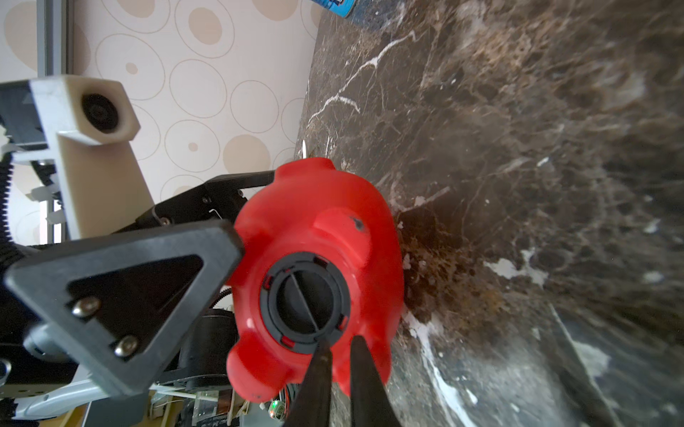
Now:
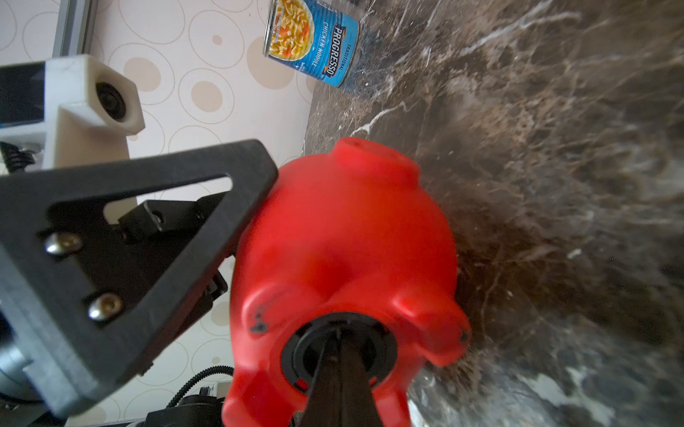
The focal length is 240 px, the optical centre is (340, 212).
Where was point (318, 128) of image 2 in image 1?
[323, 65]
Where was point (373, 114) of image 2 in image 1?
[382, 46]
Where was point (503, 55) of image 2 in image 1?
out of view
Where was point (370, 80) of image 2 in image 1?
[381, 8]
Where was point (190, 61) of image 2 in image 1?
out of view
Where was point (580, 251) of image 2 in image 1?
[548, 159]
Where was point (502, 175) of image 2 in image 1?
[496, 99]
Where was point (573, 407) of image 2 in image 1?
[520, 277]
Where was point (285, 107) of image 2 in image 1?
[289, 43]
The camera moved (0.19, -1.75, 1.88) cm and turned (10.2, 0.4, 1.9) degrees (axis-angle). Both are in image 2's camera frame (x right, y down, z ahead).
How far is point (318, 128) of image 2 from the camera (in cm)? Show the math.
In image 1: (323, 65)
Lens distortion: small, but non-square pixels can throw off triangulation
Estimated depth ≈ 43.3 cm
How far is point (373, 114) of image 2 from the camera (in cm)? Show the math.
In image 1: (382, 46)
Lens distortion: small, but non-square pixels can throw off triangulation
Estimated depth ≈ 23.9 cm
